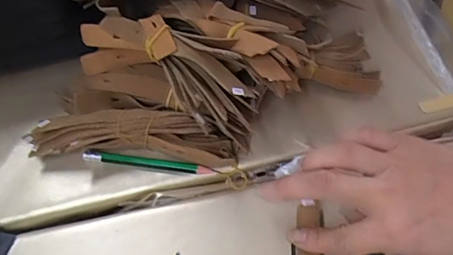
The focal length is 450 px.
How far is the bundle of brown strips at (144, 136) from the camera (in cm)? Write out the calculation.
Edge pixels: (29, 133), (231, 145)
Real size across the line of sight ≈ 15.3 cm
Size in pixels = √((231 - 29)² + (145 - 133)²) = 202 px
Depth = focal length · real size / size in pixels = 450 · 15.3 / 202 = 34.1 cm
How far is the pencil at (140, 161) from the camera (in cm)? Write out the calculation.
Edge pixels: (83, 154), (215, 171)
Real size across the line of sight ≈ 10.1 cm
Size in pixels = √((215 - 83)² + (171 - 154)²) = 133 px
Depth = focal length · real size / size in pixels = 450 · 10.1 / 133 = 34.2 cm
